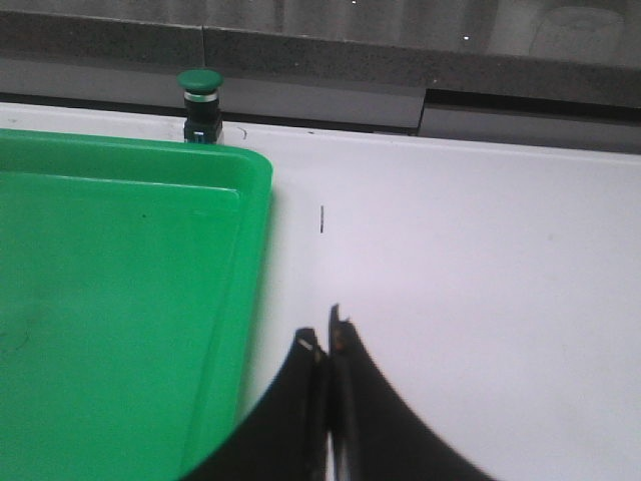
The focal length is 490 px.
- How far left/right, up/down and in/out from the fingertips is the green button located at [201, 103]? Give it in cm. Roughly is fine. Count right and down and forward as positive.
= -10, -2, +33
- Do you know how far the fingertips are from the green tray located at [262, 191]? Give it in cm. Roughly is fine.
= 26
